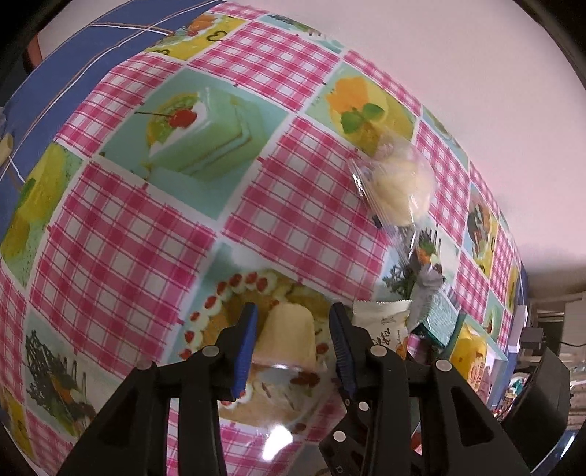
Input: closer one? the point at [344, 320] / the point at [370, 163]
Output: The point at [344, 320]
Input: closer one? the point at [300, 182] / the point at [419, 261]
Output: The point at [300, 182]
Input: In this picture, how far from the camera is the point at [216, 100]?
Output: Approximately 14.5 centimeters
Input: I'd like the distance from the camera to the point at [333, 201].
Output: Approximately 16.9 centimeters
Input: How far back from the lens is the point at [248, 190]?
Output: Approximately 14.8 centimeters
